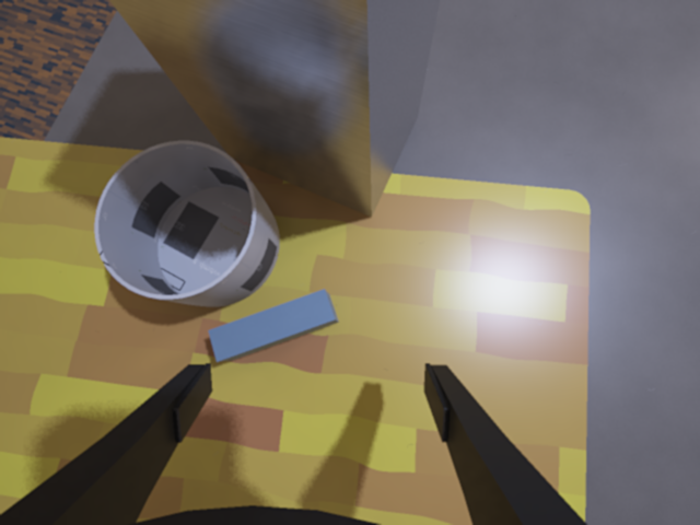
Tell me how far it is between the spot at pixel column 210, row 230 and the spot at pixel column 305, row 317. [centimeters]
~8.1cm
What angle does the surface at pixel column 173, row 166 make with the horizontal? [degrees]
~89°
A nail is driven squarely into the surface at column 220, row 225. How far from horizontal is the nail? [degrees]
~90°
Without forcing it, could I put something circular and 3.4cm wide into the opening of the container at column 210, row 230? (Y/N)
Y
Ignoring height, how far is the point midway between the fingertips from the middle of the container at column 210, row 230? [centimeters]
~9.5cm
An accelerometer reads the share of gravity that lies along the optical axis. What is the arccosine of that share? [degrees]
~12°
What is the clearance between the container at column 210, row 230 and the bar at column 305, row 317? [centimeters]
~1.2cm
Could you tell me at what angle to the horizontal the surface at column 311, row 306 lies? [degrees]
~0°
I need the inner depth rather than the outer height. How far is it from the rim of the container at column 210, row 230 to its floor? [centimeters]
~5.0cm
